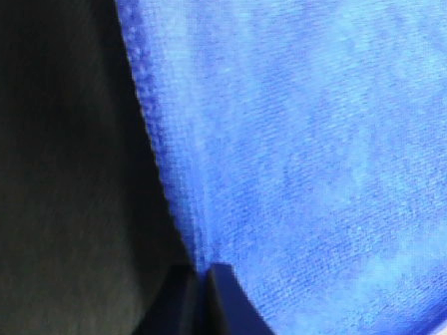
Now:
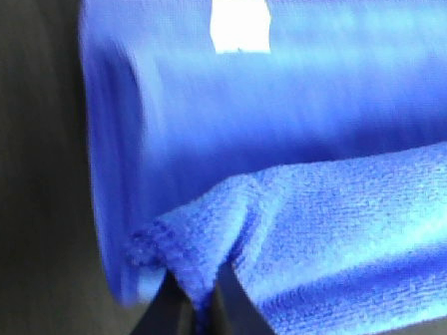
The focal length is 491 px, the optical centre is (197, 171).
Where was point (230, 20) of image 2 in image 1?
out of view
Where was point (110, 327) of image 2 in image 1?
out of view
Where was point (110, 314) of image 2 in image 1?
out of view
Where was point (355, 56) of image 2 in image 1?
out of view
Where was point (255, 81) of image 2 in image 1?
out of view
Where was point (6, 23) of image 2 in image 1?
out of view
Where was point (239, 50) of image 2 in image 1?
out of view
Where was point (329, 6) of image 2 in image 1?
out of view
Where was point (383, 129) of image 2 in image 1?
out of view
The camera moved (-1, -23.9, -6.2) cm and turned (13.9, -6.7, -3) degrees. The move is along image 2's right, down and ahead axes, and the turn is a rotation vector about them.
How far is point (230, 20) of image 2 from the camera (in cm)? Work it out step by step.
Match in image 1: out of view, so can't triangulate
Depth by eye ≈ 20.8 cm
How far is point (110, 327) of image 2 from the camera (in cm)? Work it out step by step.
Match in image 1: out of view, so can't triangulate
Depth by eye ≈ 19.9 cm
